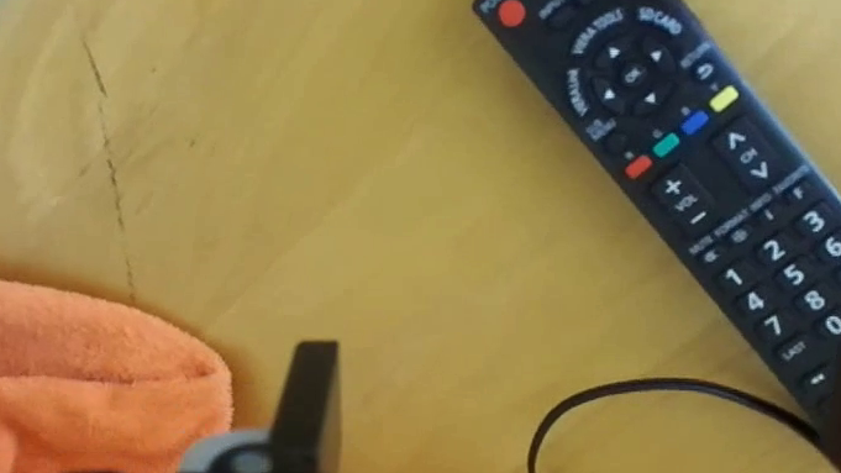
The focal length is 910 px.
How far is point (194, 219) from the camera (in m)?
0.354
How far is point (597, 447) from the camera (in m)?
0.345
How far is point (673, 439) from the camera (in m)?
0.338
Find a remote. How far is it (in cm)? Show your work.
Location: (581, 9)
Edge pixels: (672, 248), (797, 145)
Span in pixels = sqrt((797 - 672)**2 + (248 - 145)**2) = 162 px
True span ~ 4.8 cm
Depth = focal length * true span / span in pixels = 910 * 4.8 / 162 = 27.0 cm
